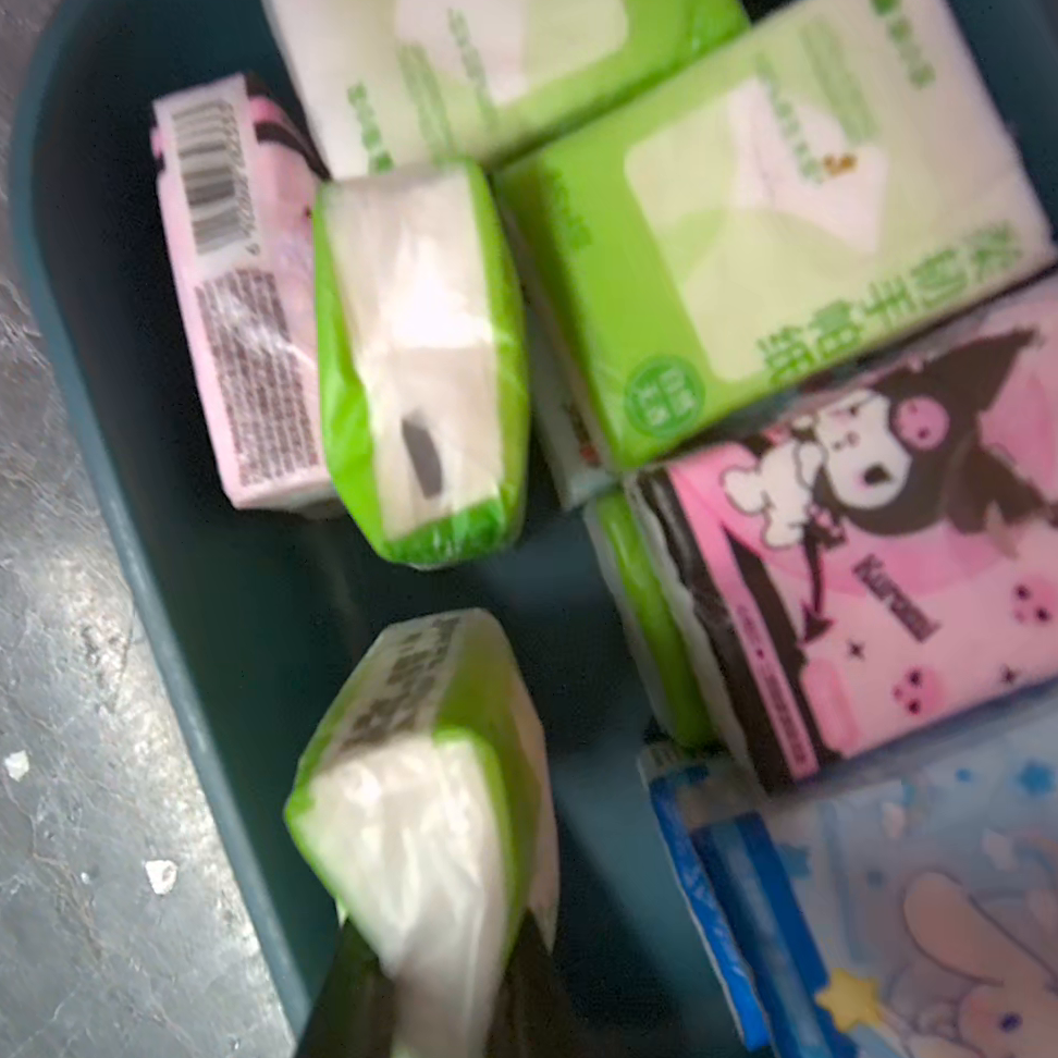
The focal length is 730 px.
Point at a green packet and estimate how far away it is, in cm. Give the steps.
Pixel: (800, 203)
Endpoints: (698, 62), (843, 361)
Apparent size = √((843 - 698)² + (361 - 62)²) = 332 px
Physical size ≈ 5.0 cm
Depth = focal length × physical size / apparent size = 730 × 5.0 / 332 = 11.0 cm
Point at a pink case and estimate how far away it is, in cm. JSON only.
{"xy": [945, 538], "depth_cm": 11.2}
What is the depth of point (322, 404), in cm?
11.1
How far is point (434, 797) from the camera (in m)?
0.08
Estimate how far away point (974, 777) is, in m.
0.11
